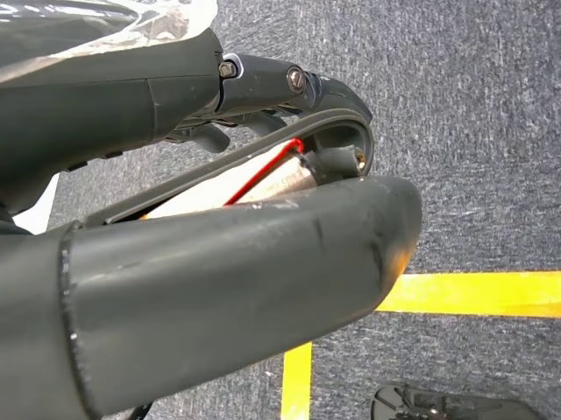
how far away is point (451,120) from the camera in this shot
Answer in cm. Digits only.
58.5
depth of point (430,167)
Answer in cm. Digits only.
58.8
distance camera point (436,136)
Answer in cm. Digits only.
59.2
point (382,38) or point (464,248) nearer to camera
point (464,248)
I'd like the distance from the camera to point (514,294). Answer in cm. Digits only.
49.3
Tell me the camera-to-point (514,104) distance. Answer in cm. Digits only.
54.1
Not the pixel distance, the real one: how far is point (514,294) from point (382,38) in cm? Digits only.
47.3
